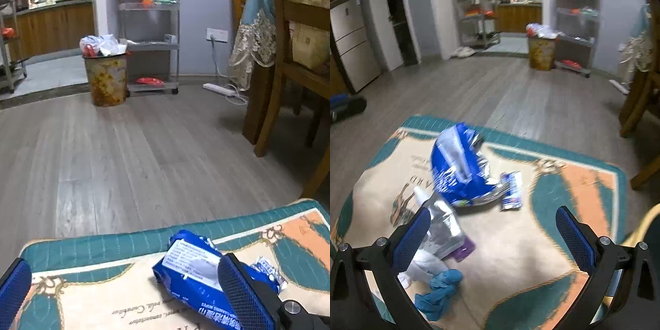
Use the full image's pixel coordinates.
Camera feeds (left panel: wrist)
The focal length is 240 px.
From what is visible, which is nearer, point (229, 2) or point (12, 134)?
point (12, 134)

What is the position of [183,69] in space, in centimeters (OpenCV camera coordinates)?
(14.5, -66.9, 159.2)

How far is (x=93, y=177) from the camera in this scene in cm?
77.5

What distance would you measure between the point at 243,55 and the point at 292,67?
0.212 metres

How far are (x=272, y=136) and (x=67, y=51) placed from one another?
2763 mm

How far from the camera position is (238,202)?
718 mm

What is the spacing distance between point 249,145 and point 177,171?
1.285ft

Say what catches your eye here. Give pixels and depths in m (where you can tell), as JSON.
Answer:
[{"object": "wooden chair", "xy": [315, 53]}, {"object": "blue packet", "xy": [197, 282], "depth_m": 0.226}]

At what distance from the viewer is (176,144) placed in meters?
0.974

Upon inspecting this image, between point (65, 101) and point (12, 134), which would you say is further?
point (65, 101)

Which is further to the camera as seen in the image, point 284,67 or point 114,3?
point 114,3

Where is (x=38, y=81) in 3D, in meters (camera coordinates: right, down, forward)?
(-1.089, -0.784, 1.821)

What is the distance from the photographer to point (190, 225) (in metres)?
0.335

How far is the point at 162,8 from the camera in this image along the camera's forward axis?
1.140m

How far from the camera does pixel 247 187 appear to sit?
0.779 m

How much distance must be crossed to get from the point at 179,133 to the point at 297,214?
73.5 cm

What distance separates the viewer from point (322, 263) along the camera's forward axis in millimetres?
288

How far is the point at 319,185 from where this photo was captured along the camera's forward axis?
2.128 ft
